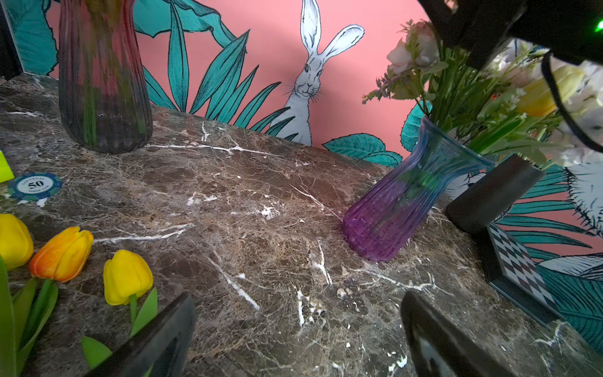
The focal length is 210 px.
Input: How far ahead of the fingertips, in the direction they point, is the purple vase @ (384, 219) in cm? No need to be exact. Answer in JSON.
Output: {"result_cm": 21}
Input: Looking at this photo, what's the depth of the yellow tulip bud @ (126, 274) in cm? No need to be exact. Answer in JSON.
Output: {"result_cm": 19}
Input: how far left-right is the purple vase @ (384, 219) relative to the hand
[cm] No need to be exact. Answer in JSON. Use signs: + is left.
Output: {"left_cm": -14}
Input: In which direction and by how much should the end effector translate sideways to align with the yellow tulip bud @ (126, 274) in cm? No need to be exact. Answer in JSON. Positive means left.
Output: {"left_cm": 15}
